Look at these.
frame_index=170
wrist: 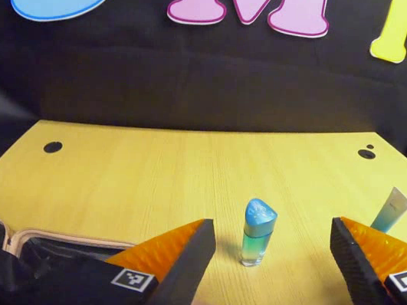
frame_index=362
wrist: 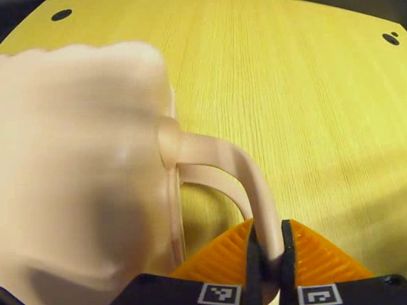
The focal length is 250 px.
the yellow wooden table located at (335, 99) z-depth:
360 mm
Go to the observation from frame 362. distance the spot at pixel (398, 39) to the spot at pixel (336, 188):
588 mm
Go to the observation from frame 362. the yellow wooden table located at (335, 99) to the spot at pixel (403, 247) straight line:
296 mm
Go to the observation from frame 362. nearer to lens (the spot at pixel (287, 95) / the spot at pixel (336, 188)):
The spot at pixel (336, 188)
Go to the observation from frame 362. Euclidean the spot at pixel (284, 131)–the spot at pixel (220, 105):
101 mm
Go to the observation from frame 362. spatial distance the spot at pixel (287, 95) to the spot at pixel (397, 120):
217 mm
